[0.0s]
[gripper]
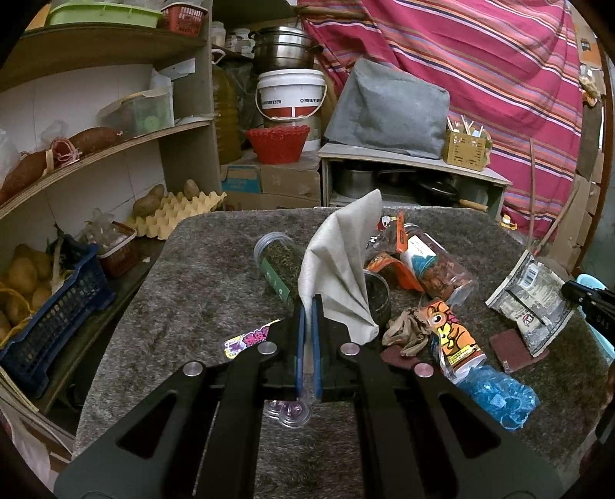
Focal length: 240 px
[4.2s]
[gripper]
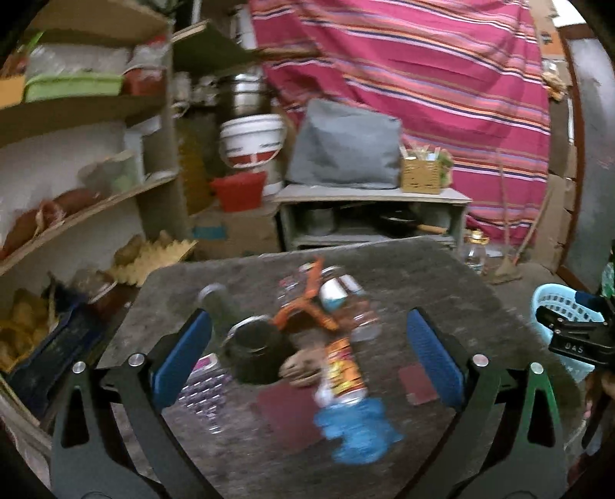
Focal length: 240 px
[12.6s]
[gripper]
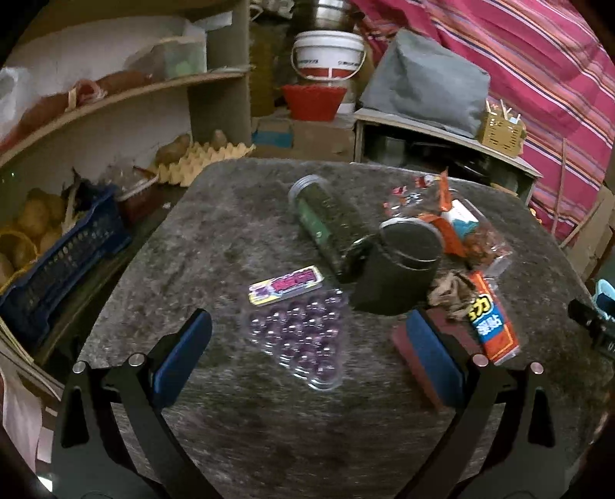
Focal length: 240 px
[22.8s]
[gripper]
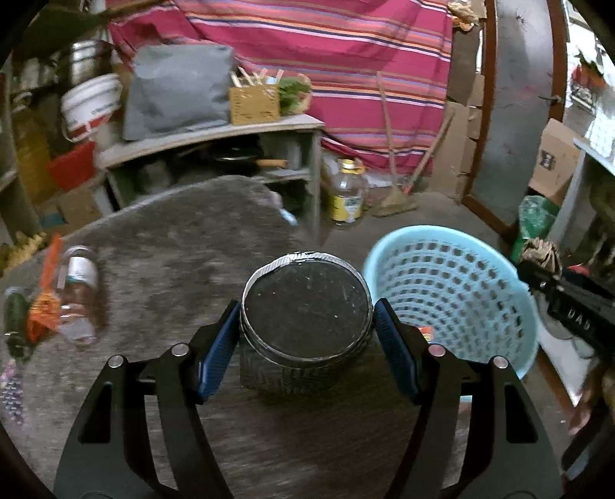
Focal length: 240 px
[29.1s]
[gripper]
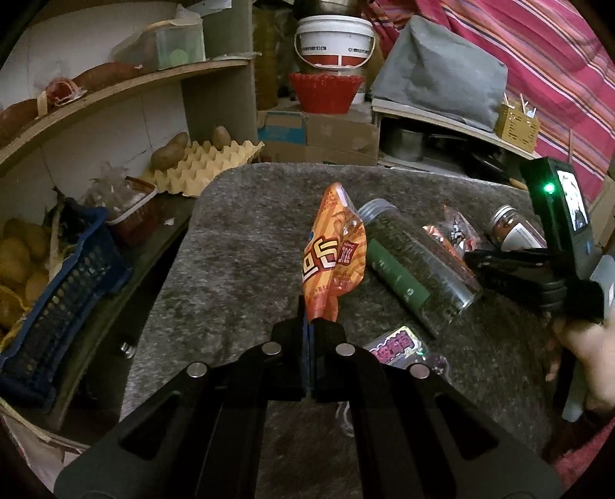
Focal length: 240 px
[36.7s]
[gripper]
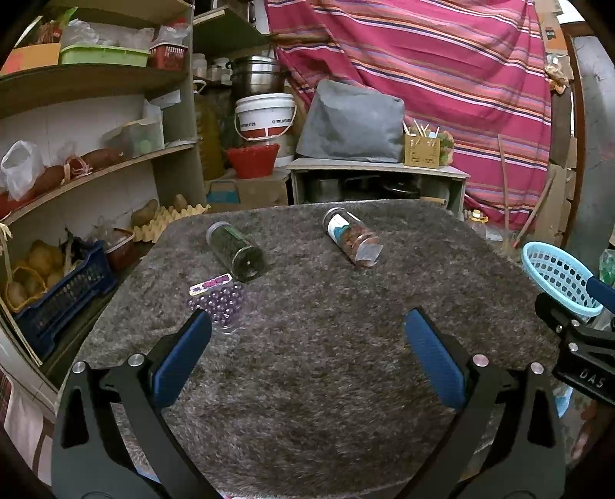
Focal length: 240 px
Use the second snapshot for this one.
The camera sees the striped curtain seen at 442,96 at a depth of 36.2 inches.
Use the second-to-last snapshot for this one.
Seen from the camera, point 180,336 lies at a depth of 6.5 inches.
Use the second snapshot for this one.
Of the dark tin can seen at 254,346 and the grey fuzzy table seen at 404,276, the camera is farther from the grey fuzzy table.
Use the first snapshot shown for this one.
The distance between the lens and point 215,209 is 29.6 inches.
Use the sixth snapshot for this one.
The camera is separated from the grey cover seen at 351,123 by 34.5 inches.
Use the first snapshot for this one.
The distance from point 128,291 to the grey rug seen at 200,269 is 10.3 inches.
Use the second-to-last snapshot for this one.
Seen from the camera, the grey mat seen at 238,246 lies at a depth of 9.6 inches.
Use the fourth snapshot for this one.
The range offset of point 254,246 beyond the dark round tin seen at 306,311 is 7.5 inches.
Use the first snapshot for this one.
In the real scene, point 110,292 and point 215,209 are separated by 17.9 inches, point to point.
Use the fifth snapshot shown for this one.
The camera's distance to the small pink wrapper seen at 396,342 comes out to 6.3 inches.
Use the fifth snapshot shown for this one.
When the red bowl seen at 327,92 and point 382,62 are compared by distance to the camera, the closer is the red bowl seen at 327,92.
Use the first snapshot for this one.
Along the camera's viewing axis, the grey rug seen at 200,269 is 13.1 inches out.
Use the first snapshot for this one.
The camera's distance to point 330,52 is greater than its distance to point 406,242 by 23.4 inches.
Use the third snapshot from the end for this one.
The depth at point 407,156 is 52.0 inches.
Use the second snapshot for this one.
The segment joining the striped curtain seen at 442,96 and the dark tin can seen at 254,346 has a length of 53.6 inches.
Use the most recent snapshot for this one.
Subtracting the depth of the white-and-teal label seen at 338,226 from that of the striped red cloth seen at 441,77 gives 19.8 inches.
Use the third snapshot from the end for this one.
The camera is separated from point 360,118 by 43.9 inches.
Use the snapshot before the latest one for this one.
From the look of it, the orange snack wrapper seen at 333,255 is 4.4 inches from the camera.
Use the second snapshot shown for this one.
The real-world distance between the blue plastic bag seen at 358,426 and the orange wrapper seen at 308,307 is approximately 7.9 inches.
